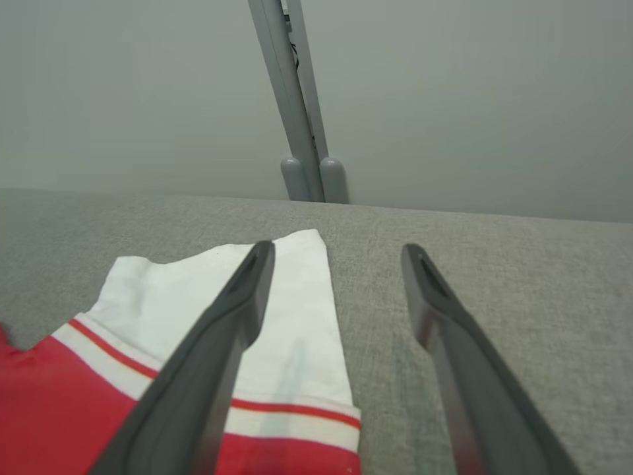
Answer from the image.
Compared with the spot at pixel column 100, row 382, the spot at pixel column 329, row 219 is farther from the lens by 3.7 inches.
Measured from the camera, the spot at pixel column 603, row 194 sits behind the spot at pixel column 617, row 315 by 9.8 inches.
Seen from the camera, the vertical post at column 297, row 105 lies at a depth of 18.7 inches.
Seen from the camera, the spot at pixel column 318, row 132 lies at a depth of 19.1 inches.
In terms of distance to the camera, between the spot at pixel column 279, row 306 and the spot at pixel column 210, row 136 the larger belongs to the spot at pixel column 210, row 136.
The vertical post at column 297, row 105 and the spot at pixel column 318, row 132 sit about 1.9 inches from each other.
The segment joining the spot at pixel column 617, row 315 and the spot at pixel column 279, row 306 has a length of 7.2 inches.
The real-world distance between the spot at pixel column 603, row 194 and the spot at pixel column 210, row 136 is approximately 23.7 inches.
